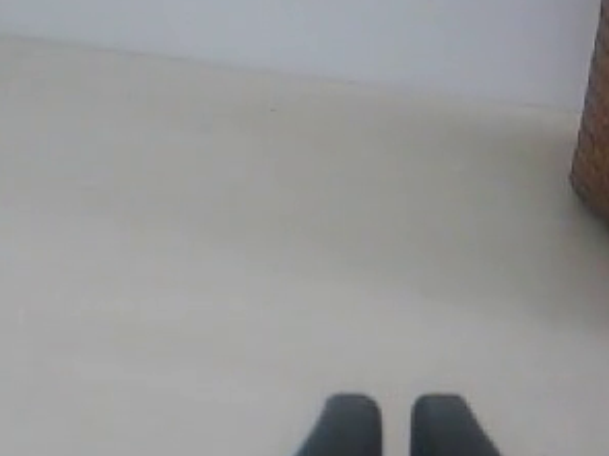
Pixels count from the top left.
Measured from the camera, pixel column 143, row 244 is fifty centimetres away.
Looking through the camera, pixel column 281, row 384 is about forty-two centimetres away.
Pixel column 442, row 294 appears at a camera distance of forty-eight centimetres.
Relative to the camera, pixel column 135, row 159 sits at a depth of fifty-seven centimetres.
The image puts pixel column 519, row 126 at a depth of sixty-six centimetres.
